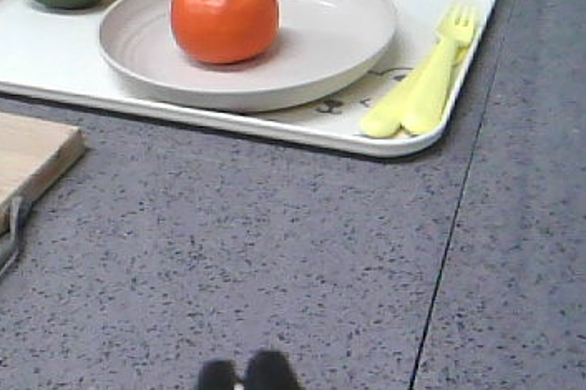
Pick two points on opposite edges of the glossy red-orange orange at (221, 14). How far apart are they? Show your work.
Real size ≈ 6.8 cm
Opposite edges: (171, 14), (278, 14)
Size in pixels = 278 − 171 = 107 px
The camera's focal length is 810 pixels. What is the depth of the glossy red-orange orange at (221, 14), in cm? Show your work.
Distance from the camera = focal length × real size / size in pixels = 810 × 6.8 / 107 = 51.5 cm
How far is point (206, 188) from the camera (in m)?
0.434
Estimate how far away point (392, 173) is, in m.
0.433
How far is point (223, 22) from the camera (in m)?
0.507
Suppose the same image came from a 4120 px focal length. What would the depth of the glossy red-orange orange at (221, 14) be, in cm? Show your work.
Distance from the camera = focal length × real size / size in pixels = 4120 × 6.8 / 107 = 261.8 cm
